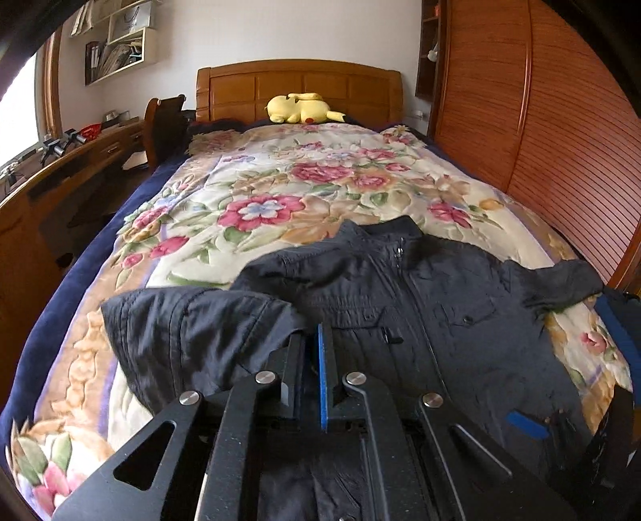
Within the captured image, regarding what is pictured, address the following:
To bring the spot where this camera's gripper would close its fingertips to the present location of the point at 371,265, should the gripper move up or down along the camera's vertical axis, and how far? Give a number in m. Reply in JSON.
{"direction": "up", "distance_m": 0.042}

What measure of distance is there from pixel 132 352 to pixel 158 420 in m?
0.132

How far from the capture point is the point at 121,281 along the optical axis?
1.116ft

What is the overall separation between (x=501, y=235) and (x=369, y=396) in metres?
0.616

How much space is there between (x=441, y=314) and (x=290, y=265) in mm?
227

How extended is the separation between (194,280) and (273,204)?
267 millimetres

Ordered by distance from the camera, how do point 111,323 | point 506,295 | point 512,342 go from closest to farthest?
point 111,323
point 512,342
point 506,295

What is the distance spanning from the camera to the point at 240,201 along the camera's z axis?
21.88 inches

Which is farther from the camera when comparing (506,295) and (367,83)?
(367,83)

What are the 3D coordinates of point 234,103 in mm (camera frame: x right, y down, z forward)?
(-457, -954, 1134)

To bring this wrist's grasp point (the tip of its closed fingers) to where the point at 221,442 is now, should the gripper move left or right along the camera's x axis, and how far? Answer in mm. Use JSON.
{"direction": "left", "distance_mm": 23}

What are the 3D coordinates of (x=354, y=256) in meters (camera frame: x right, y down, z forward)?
(0.062, -0.021, 0.384)

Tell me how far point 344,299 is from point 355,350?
76 mm

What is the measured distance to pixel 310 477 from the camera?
0.519 ft

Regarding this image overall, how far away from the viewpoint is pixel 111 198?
29.51 inches

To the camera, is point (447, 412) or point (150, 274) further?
point (150, 274)

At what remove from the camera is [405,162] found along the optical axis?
845 millimetres

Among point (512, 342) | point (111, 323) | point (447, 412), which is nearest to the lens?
point (447, 412)

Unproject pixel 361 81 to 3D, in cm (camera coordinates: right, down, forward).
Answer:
(28.0, -112.9, 115.1)

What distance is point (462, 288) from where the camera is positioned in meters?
0.351

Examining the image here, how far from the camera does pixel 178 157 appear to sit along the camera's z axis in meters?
0.845

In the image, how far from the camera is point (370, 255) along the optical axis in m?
0.391

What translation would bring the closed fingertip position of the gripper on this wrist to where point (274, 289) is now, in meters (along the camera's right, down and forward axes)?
(-0.050, -0.010, 0.180)

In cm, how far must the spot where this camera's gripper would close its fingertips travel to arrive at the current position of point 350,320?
17.5

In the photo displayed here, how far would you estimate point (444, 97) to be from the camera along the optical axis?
95.0cm

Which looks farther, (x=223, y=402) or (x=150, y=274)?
(x=150, y=274)

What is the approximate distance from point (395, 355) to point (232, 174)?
68.0cm
